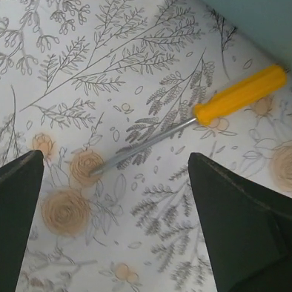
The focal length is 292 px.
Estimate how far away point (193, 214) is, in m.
0.225
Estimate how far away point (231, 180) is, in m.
0.101
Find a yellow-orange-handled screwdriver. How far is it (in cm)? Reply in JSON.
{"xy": [241, 93], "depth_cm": 20.5}
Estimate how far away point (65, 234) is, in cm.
23.3
